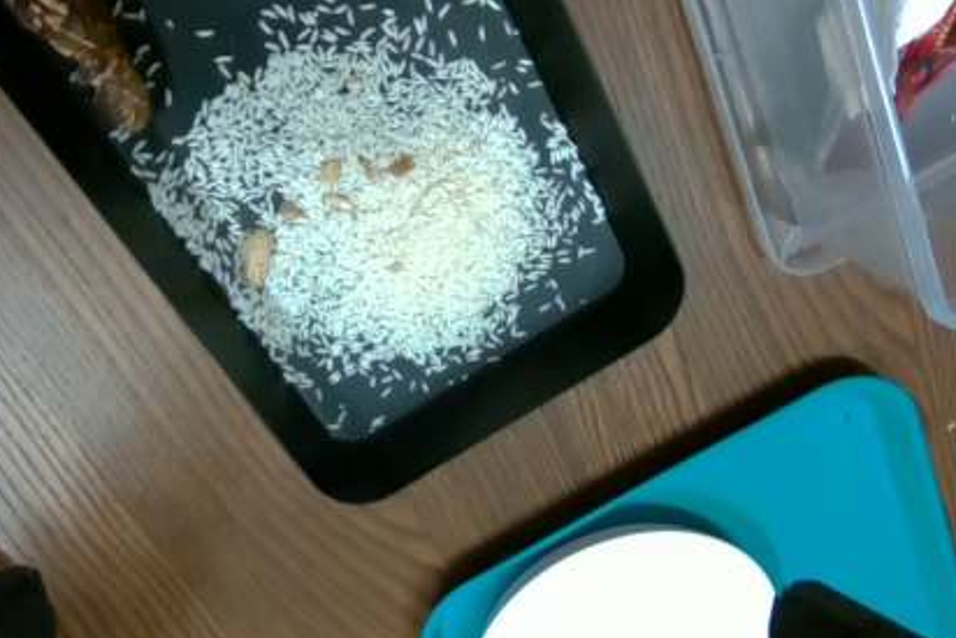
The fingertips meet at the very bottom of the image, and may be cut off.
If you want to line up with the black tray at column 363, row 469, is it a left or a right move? That's left.
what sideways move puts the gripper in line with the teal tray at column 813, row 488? Roughly 22.8 centimetres to the right for the teal tray at column 813, row 488.
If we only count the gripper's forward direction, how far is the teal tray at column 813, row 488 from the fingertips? 28.1 centimetres from the fingertips.
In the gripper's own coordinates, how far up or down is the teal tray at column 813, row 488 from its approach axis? The up/down offset of the teal tray at column 813, row 488 from the tool axis, in the gripper frame, is 19.3 centimetres down.
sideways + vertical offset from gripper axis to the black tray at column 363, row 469 To center the black tray at column 363, row 469 on the tool axis, the gripper moves 2.6 centimetres to the left and 14.2 centimetres down.
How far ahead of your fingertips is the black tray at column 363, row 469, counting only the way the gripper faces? Something like 22.9 centimetres.
